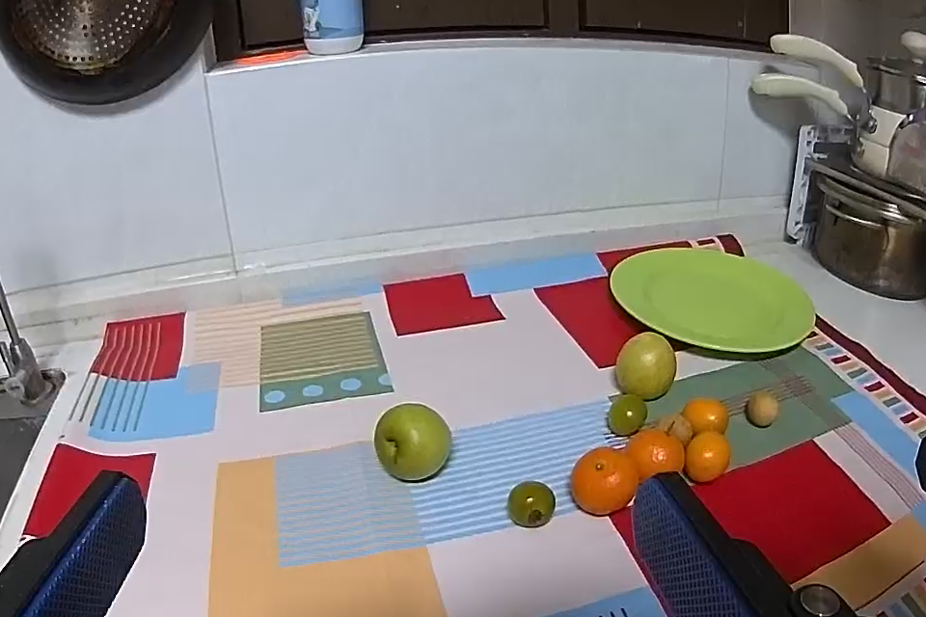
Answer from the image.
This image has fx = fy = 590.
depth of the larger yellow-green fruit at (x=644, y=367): 0.41 m
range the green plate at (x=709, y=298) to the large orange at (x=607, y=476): 0.33 m
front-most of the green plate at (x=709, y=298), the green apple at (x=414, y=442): The green apple
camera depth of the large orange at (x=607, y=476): 0.32 m
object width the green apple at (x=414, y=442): 0.05 m
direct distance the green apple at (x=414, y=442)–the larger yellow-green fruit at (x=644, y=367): 0.19 m
